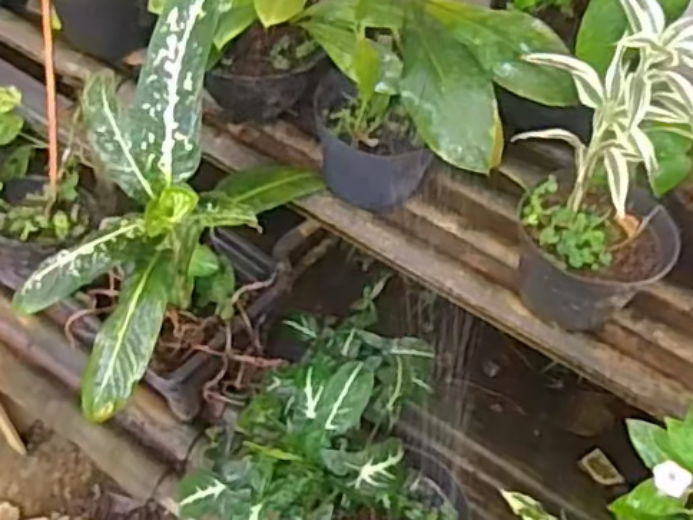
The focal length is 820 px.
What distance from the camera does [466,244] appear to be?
3.571 ft

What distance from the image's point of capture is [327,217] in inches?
43.00

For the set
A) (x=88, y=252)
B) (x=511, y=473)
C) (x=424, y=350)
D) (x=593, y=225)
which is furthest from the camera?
(x=511, y=473)

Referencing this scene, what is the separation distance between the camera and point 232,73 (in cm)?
108.8

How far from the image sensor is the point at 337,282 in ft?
6.506

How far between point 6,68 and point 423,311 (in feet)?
3.537

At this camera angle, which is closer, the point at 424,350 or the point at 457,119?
the point at 457,119

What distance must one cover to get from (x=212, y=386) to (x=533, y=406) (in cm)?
95.5

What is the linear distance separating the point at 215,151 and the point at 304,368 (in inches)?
14.25

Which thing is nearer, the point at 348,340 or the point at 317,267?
the point at 348,340

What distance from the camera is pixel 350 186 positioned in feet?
3.496

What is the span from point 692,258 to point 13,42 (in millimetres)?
1090

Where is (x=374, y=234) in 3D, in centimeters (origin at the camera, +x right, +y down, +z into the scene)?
(3.7, -3.4, 108.3)

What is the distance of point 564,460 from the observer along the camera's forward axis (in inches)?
70.16

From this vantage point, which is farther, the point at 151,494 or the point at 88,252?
the point at 151,494

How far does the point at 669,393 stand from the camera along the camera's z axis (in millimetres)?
956

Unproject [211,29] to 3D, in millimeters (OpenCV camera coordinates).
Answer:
(-150, -256, 899)

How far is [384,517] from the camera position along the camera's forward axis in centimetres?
100.5

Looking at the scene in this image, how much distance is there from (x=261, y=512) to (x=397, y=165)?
0.454 meters

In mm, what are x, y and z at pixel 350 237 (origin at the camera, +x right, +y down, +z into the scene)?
(4, -31, 1082)

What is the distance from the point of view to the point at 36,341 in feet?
4.171

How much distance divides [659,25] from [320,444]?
54.1 centimetres

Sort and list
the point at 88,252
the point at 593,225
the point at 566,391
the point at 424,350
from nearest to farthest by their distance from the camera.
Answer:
the point at 88,252
the point at 593,225
the point at 424,350
the point at 566,391
